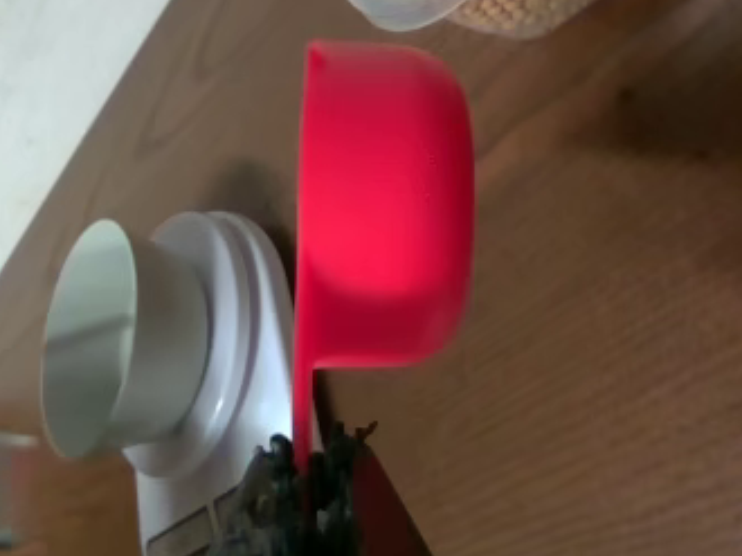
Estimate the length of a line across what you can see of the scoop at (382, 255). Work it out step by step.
Real span ≈ 2.4 cm
Endpoints: (296, 253), (469, 258)
Span in pixels = sqrt((469 - 296)^2 + (258 - 253)^2) = 173 px
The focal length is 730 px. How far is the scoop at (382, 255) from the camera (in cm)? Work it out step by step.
Distance = focal length * real span / span in pixels = 730 * 2.4 / 173 = 10.1 cm
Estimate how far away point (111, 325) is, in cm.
41.8
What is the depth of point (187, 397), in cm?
35.0
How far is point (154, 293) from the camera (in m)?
0.334
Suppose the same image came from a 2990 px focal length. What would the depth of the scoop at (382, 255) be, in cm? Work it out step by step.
Distance = focal length * real span / span in pixels = 2990 * 2.4 / 173 = 41.5 cm
